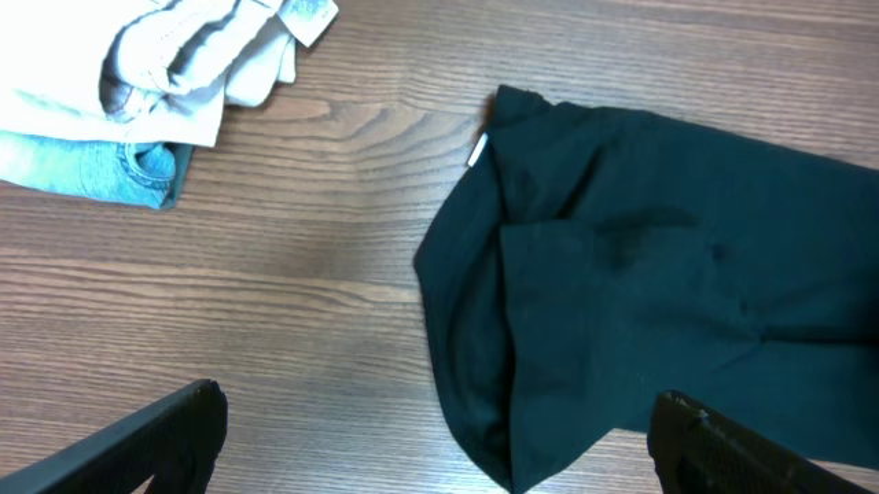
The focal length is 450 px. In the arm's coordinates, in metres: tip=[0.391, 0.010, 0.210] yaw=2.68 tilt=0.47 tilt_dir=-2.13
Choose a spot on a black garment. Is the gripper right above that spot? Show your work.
Black garment: pixel (648, 258)
Where the gripper would land: (424, 298)
Error right in the picture: about 0.138 m
Error up in the picture: about 0.030 m
Picture right, in the arm's axes = (cos(yaw), sin(yaw)) = (cos(2.68), sin(2.68)) = (-0.895, 0.445)
Picture up, in the arm's axes = (-sin(yaw), cos(yaw)) = (-0.445, -0.895)
Move = error right * picture right + error up * picture up = 0.138 * (-0.895, 0.445) + 0.030 * (-0.445, -0.895) = (-0.137, 0.035) m
Target = tip + move = (0.391, 0.010) + (-0.137, 0.035) = (0.254, 0.045) m
Length of the move = sqrt((-0.137)^2 + 0.035^2) = 0.141 m
Lined up (within 0.02 m)? 0.141 >= 0.02, so no
